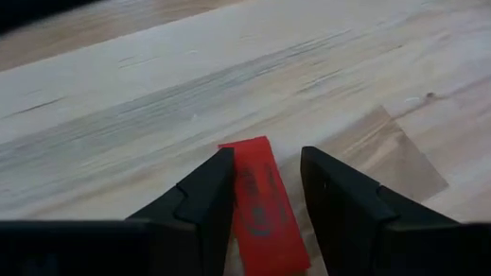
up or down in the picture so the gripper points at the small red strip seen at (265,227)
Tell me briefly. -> It's down.
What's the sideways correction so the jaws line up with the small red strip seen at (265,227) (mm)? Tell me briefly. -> For the small red strip seen at (265,227): 2 mm left.
